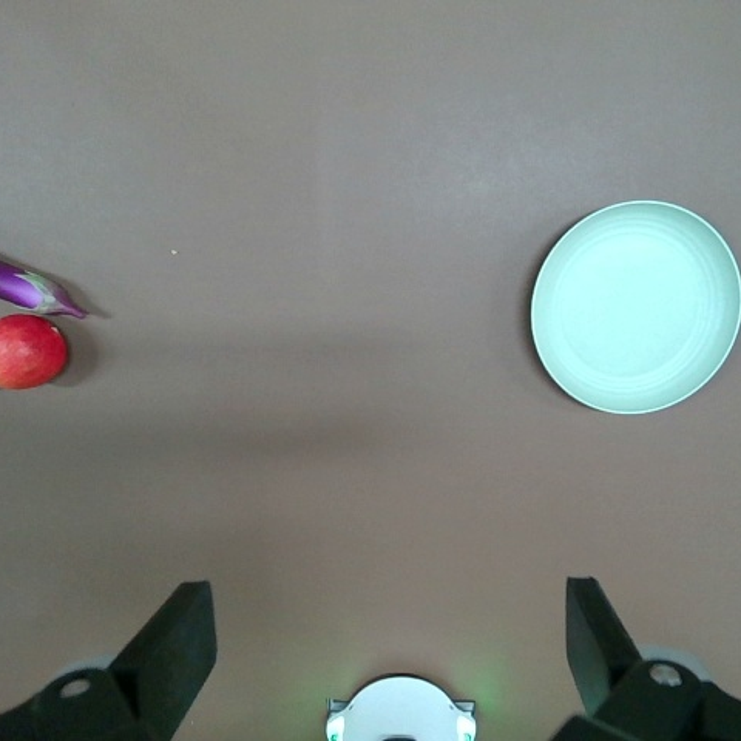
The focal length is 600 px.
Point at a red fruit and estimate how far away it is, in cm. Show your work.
Location: (19, 351)
Endpoints: (20, 315), (20, 388)
Span in pixels = 388 - 315 = 73 px
Real span ~ 7.3 cm
Depth = focal length * real span / span in pixels = 600 * 7.3 / 73 = 60.0 cm
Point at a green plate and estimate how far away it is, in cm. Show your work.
Location: (636, 294)
Endpoints: (636, 201), (636, 412)
Span in pixels = 412 - 201 = 211 px
Real span ~ 22.5 cm
Depth = focal length * real span / span in pixels = 600 * 22.5 / 211 = 64.0 cm
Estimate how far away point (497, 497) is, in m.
0.693
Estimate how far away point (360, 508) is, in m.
0.694
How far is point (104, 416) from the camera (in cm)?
66.7
